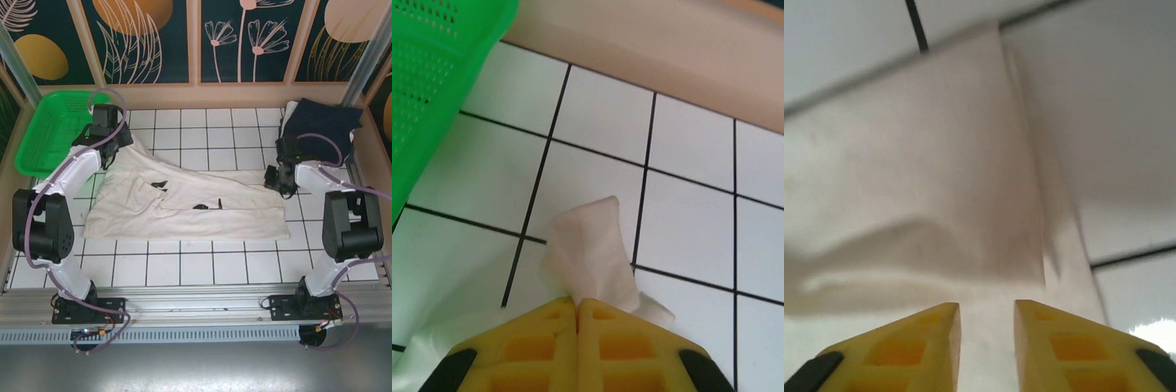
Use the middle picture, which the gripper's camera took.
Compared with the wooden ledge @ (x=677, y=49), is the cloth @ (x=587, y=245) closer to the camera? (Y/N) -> Y
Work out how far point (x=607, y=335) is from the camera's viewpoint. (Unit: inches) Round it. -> Depth: 3 inches.
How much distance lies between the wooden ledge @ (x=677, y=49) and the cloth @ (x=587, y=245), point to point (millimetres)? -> 285 millimetres
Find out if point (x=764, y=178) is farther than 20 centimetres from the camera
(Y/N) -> Y
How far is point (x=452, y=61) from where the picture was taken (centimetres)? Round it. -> Somewhere near 31 centimetres.
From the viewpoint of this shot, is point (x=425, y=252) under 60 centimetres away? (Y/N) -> Y
